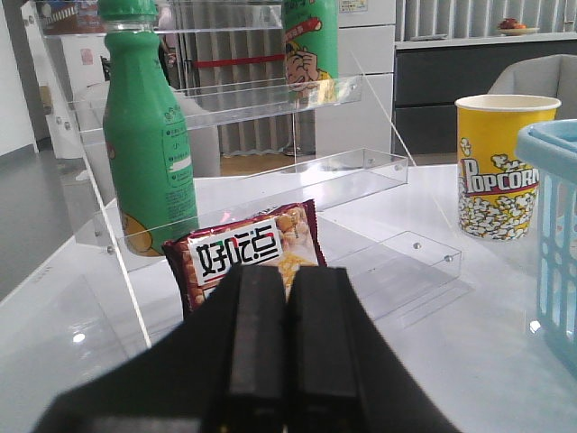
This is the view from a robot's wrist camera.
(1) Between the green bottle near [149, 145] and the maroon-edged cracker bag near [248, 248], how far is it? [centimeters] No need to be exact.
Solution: 11
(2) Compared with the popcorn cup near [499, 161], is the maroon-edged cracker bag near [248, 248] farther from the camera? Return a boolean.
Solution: False
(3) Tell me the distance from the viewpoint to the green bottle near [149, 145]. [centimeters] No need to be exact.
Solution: 35
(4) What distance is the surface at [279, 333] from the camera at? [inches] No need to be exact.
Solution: 3
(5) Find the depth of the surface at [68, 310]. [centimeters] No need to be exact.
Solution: 49
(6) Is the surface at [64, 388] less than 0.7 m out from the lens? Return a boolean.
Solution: True
